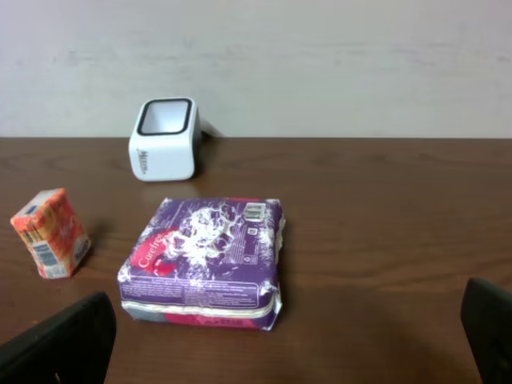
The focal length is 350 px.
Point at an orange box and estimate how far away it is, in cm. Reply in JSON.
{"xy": [46, 223], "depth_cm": 30.6}
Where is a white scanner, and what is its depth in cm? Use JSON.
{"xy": [165, 134], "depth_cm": 46.5}
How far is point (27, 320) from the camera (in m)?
0.29
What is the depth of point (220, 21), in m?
0.51
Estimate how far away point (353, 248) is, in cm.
35.8
